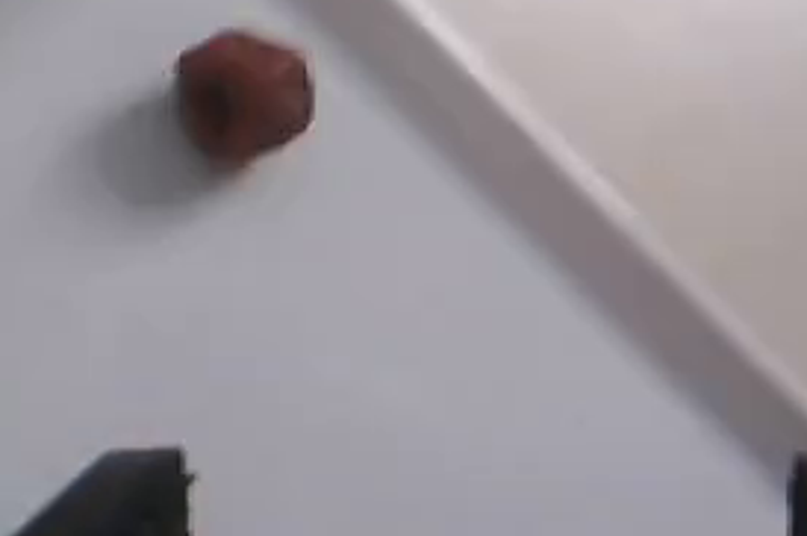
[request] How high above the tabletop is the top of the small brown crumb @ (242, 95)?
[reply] 24 millimeters.
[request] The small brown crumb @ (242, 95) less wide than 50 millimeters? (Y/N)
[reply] Y.
